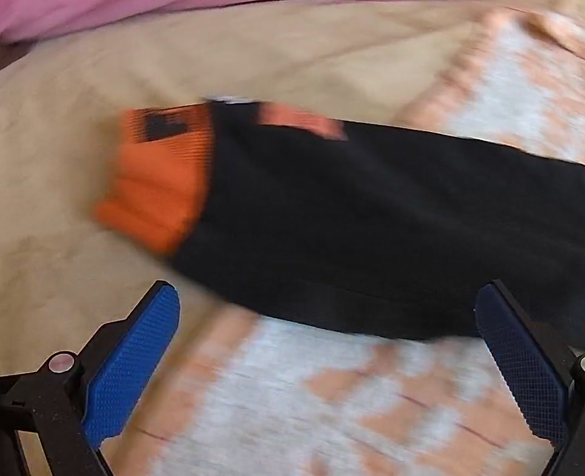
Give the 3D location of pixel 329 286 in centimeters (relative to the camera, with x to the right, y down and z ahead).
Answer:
(1.7, 2.2, 17.0)

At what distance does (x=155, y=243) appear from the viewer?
0.566 feet

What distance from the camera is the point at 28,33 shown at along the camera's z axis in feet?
0.71

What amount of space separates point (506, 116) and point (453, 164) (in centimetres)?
9.2

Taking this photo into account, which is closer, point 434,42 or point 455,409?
point 455,409

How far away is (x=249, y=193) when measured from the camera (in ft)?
0.59

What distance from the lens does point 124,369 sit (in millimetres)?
79

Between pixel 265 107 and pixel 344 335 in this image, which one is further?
pixel 265 107

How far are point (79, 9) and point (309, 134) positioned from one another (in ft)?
0.72

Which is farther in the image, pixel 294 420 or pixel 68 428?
pixel 294 420

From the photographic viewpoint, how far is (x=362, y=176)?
18.6 cm

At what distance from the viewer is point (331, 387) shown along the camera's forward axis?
0.16 metres

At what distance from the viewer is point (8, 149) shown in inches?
7.74

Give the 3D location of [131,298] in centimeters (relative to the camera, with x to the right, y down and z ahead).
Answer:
(-7.7, 3.1, 16.8)

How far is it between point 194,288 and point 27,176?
133 millimetres

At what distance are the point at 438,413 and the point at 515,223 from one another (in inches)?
4.42

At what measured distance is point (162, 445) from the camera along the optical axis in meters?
0.14
